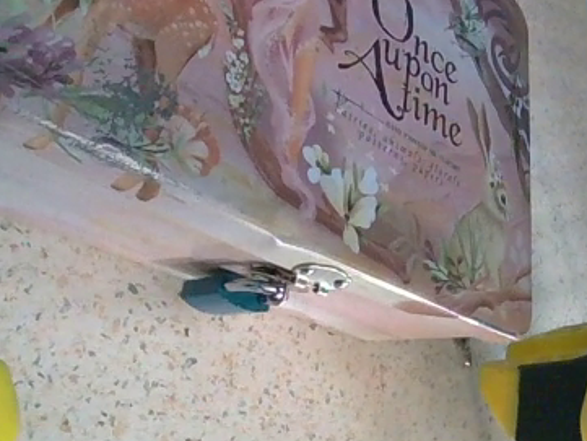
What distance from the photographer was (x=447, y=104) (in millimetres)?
260

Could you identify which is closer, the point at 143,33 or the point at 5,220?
the point at 143,33

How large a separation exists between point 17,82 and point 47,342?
0.112 m

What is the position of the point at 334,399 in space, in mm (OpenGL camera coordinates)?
(19, -84, -309)

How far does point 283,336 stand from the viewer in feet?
0.962

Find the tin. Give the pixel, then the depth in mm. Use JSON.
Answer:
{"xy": [259, 17], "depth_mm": 192}

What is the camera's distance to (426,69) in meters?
0.254

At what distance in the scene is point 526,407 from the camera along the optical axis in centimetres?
30.5

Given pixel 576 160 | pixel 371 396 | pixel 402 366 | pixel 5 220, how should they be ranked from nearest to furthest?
pixel 5 220 < pixel 371 396 < pixel 402 366 < pixel 576 160

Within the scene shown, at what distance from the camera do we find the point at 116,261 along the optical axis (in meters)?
0.240

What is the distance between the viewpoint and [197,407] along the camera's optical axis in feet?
0.839

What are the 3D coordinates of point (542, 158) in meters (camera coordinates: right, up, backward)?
(0.204, 0.051, -0.516)

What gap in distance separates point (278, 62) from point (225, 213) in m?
0.054

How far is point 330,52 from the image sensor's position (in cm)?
21.4

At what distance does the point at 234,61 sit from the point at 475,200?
0.128 meters

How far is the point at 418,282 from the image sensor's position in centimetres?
22.6

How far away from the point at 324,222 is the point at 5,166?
92 mm

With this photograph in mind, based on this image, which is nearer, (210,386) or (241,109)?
(241,109)
